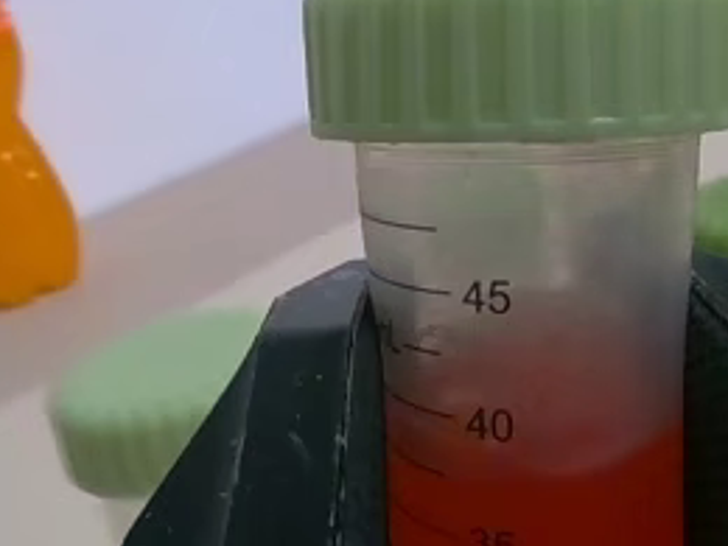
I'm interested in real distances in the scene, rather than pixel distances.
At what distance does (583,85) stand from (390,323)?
25 mm

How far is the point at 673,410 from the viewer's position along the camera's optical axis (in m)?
0.083

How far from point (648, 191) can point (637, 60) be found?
0.034 feet

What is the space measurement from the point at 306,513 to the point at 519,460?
2.1 centimetres

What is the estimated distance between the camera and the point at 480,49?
7.1 cm

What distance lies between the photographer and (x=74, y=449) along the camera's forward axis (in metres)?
0.159

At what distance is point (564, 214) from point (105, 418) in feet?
0.308

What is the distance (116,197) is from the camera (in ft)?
2.232

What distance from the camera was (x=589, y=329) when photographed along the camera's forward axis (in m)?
0.078

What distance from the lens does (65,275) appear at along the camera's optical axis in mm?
571

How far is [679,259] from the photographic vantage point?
81 mm

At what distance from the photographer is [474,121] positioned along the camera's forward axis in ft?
0.238

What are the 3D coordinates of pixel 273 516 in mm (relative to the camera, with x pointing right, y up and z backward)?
(-5, -14, -66)

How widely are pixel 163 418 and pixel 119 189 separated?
551 millimetres

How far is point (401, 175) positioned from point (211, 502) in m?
0.027

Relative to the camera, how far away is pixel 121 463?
0.154m

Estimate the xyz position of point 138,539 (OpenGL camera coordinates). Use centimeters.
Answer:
(-1.3, -1.6, -6.8)

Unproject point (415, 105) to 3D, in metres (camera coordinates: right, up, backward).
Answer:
(0.004, 0.011, -0.074)
